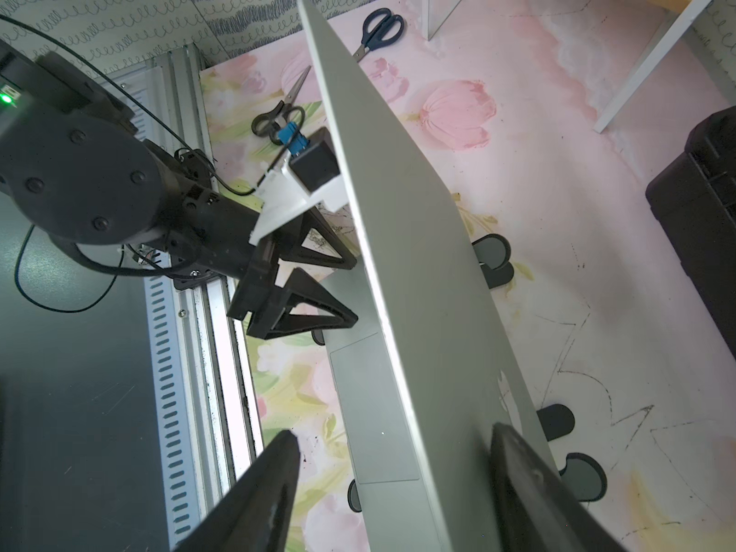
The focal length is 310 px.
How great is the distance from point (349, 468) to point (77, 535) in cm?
33.5

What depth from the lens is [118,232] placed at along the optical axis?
0.166 m

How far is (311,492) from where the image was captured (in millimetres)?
367

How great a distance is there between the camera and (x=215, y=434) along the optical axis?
15.77 inches

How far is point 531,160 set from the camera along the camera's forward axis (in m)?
0.400

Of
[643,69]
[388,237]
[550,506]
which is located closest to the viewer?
[550,506]

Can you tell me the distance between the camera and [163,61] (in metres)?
0.558

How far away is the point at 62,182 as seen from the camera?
0.518 ft

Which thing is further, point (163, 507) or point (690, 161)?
point (163, 507)

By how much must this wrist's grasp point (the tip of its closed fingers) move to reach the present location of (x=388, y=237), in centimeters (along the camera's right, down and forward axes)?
(-0.2, -6.0, 0.1)

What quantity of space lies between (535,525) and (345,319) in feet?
0.731

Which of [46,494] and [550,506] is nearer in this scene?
[550,506]

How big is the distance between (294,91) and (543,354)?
502mm

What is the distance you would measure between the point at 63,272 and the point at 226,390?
31.4 cm

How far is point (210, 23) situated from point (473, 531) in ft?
2.334

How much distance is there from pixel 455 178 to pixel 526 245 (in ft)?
0.415

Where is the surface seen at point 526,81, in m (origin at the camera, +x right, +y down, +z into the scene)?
(0.231, -0.263, 0.426)

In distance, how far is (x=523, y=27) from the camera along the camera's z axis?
44.5cm

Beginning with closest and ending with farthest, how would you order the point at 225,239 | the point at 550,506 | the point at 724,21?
1. the point at 550,506
2. the point at 225,239
3. the point at 724,21

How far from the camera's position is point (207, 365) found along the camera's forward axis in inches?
16.59

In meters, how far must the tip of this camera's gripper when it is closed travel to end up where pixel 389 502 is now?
0.278

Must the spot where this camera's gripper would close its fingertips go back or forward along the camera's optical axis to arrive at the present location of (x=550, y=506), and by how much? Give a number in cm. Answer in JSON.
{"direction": "back", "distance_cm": 3.5}

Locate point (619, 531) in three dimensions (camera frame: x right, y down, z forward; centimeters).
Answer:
(25.8, 24.4, 30.0)

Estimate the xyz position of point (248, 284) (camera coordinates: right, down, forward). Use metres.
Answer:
(-0.087, 0.006, 0.238)

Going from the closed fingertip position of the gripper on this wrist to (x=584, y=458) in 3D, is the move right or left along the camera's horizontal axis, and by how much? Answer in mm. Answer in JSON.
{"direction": "right", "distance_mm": 152}

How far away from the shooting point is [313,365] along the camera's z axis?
1.305 ft

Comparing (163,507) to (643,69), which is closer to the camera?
(643,69)
